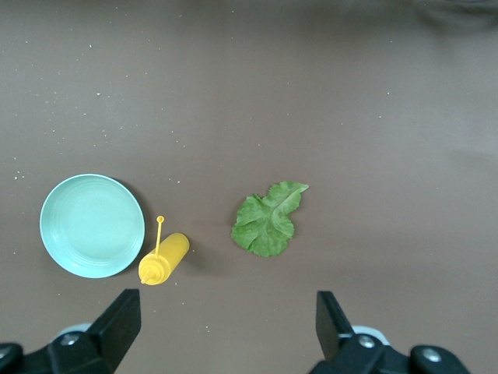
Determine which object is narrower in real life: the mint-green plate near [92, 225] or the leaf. leaf
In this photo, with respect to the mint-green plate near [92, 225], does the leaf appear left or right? right
